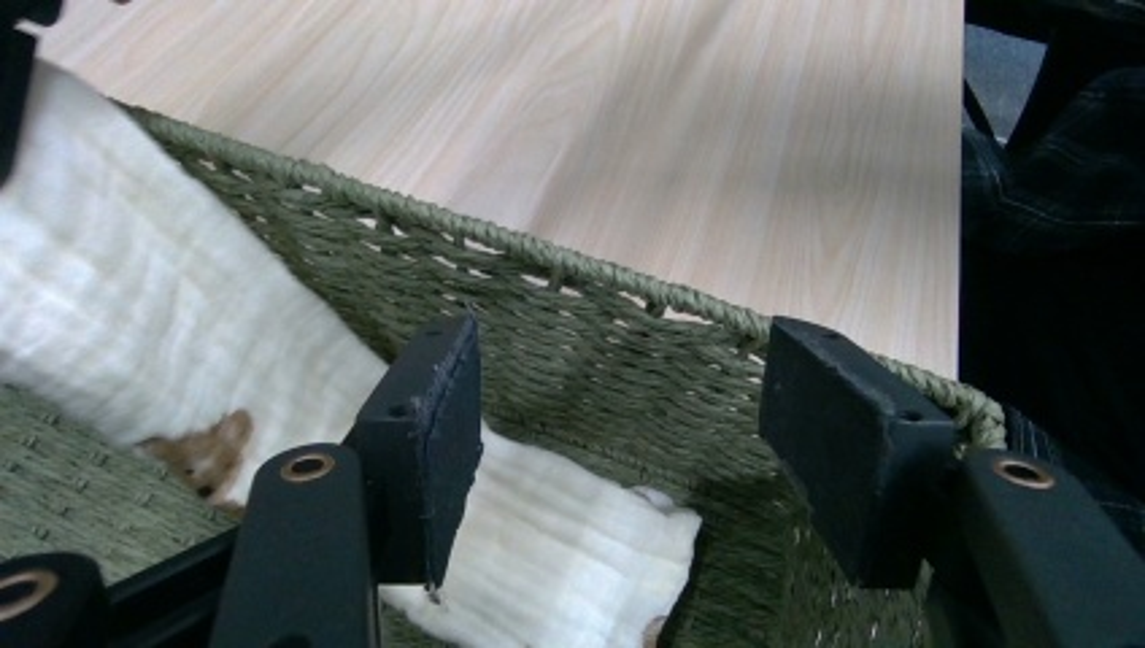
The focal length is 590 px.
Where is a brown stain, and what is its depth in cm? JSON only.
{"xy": [201, 454], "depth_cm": 17.2}
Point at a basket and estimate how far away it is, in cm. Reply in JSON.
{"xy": [625, 360], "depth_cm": 17.2}
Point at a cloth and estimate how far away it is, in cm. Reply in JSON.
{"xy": [106, 292], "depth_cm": 14.8}
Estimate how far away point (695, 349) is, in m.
0.155
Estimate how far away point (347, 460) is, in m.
0.069
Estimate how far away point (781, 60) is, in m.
0.394
